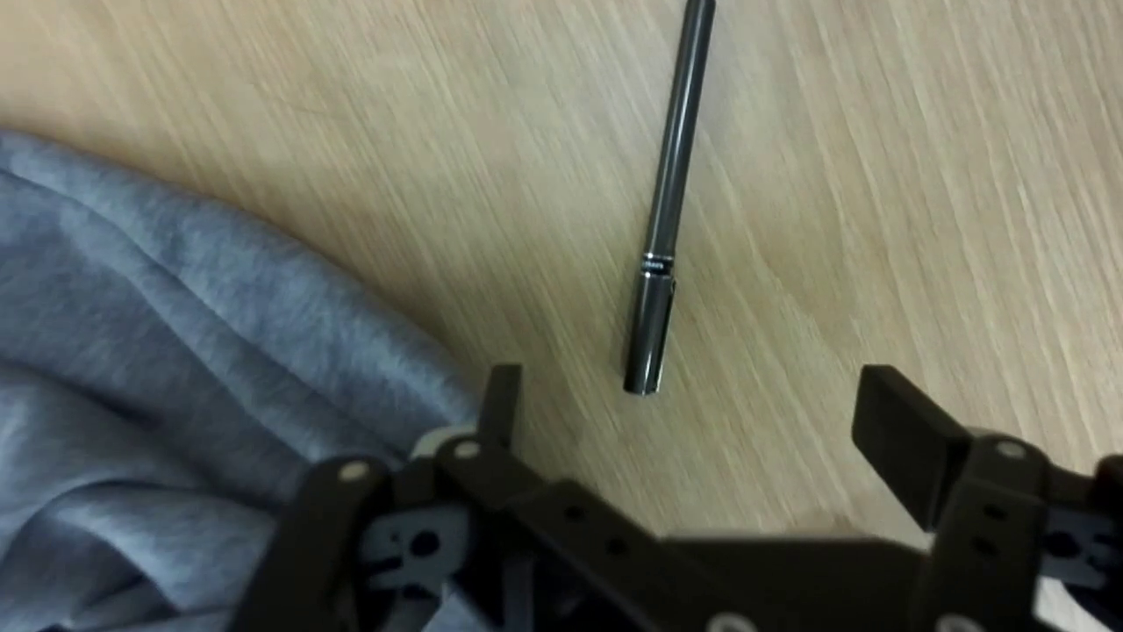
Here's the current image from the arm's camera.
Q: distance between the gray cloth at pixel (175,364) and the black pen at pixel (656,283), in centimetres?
17.3
